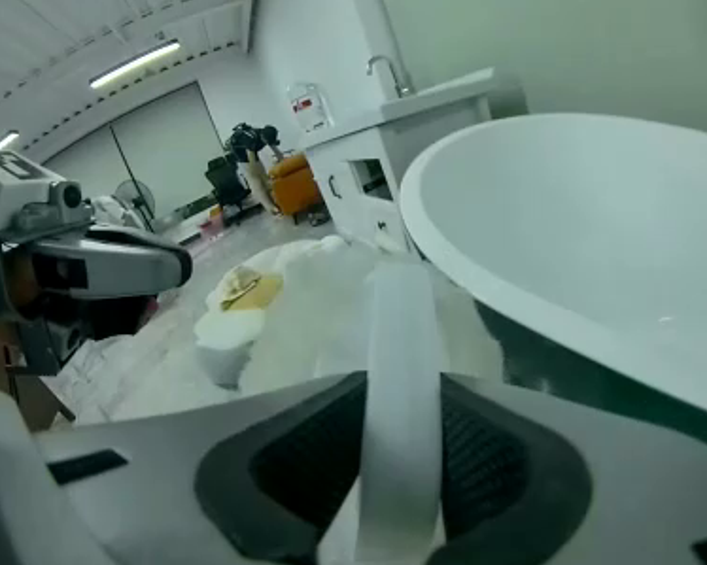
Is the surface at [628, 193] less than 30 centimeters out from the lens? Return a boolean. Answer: False
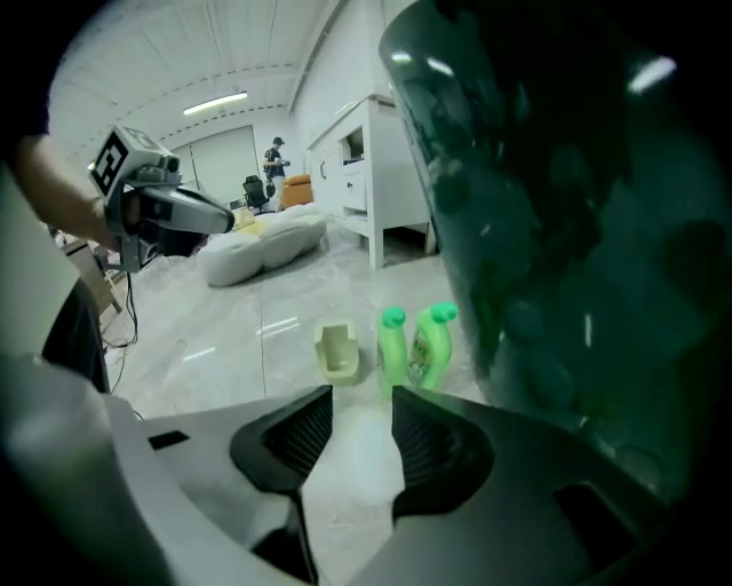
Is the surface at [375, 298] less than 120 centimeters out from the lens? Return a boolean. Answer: True
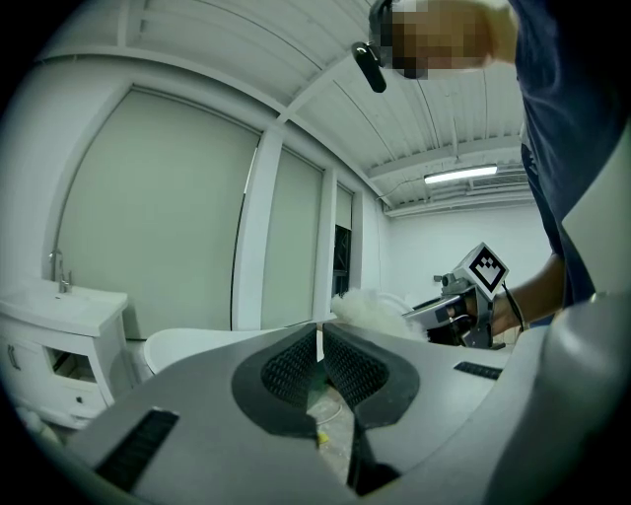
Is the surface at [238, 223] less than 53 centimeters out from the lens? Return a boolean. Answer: False
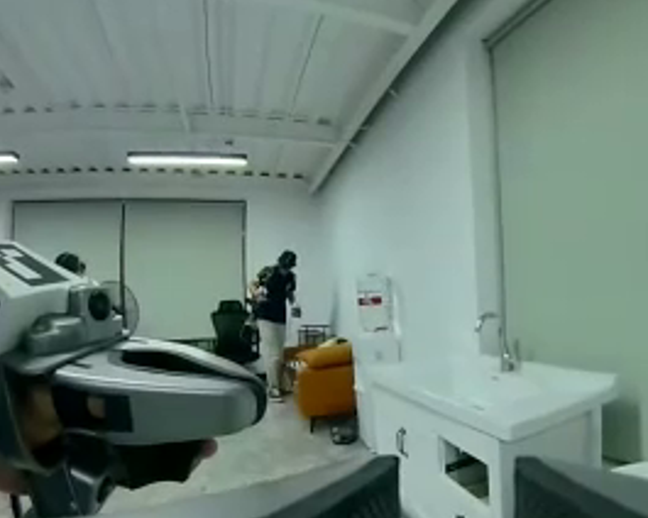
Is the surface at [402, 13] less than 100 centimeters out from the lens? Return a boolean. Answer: False
